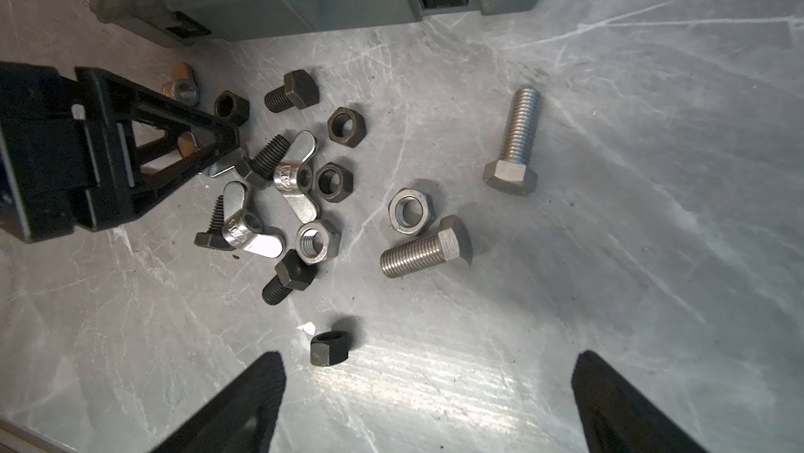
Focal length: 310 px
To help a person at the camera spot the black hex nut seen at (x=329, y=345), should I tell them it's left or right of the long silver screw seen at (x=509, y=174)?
left
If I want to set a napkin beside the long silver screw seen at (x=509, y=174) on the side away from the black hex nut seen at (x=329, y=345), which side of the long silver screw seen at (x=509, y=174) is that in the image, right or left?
right
